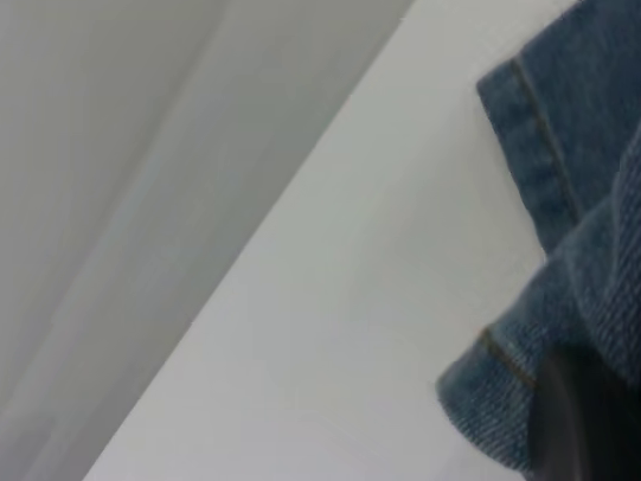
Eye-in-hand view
The surface at column 241, row 249 sits 310mm from the camera.
Measured from the camera, the closer of the surface at column 335, row 250 and the surface at column 501, row 37 is the surface at column 501, row 37.
Seen from the camera, the surface at column 224, row 271 lies at a depth of 315mm.
Ranking the surface at column 140, row 409 and the surface at column 371, row 356 by depth, the farther comes out as the surface at column 140, row 409.
